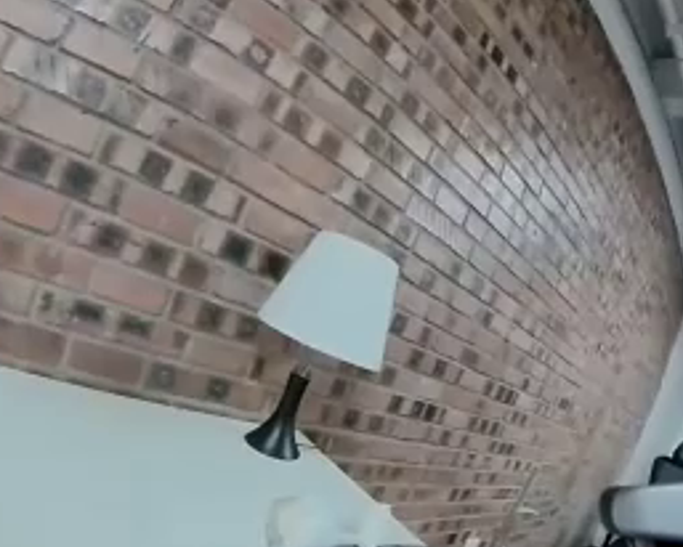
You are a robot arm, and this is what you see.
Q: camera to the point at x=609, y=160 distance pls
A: 1.39m.
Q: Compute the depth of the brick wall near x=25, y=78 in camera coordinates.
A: 0.47m.
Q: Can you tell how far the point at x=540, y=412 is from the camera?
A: 1.38m.
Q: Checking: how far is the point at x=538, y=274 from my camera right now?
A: 1.19m.
